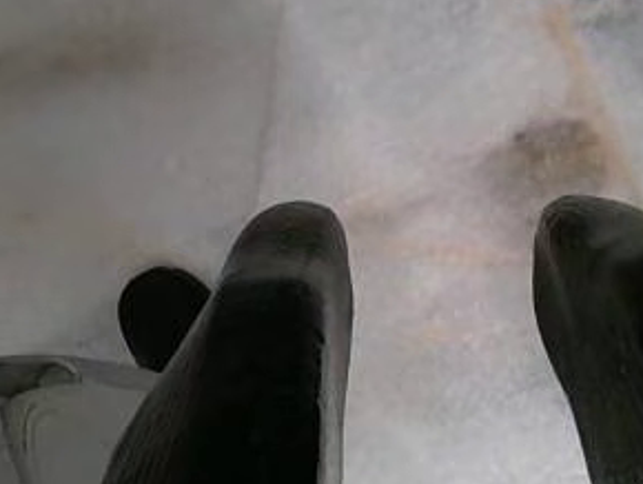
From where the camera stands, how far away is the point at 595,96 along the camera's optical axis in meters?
0.653

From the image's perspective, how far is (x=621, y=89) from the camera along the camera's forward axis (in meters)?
0.652

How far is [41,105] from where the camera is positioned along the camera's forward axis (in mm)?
669

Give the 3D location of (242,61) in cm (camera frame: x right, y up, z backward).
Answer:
(-5.9, 13.6, -66.2)

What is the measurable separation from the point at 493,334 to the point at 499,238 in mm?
70

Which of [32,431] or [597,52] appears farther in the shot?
[597,52]

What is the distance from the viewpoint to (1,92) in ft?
2.202

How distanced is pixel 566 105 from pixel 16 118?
0.412 meters

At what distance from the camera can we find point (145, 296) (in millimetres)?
661

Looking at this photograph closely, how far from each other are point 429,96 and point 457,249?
115 millimetres

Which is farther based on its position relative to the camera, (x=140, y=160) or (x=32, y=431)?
(x=140, y=160)

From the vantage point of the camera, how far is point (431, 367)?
2.157 ft

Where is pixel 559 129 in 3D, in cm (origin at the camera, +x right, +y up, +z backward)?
(17.7, 8.4, -65.4)

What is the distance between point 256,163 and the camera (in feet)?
2.172

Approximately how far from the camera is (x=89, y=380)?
1.007 feet

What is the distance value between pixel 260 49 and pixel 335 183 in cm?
11.5

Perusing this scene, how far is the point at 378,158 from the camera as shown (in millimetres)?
659

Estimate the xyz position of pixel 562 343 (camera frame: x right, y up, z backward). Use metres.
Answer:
(0.024, -0.010, -0.088)

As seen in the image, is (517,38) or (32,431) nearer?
(32,431)

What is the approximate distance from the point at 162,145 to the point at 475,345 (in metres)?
0.274

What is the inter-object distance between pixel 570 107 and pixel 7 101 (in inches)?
16.64
